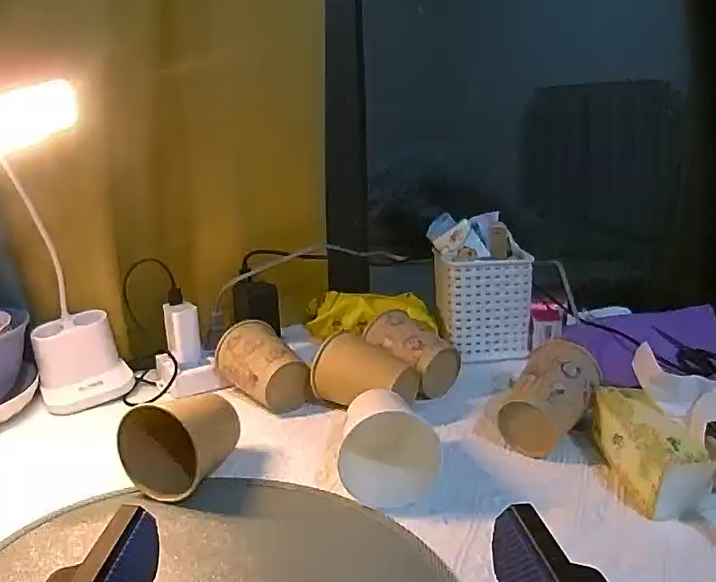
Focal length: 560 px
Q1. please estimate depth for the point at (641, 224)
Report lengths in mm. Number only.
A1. 1073

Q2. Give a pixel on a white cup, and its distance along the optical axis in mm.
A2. (387, 450), 376 millimeters

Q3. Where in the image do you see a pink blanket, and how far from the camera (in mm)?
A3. No pink blanket in this image.

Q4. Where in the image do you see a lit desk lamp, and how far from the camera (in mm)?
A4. (81, 368), 526 millimeters

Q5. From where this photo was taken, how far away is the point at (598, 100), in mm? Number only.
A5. 962

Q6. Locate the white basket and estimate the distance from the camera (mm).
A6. (484, 305), 591 millimeters

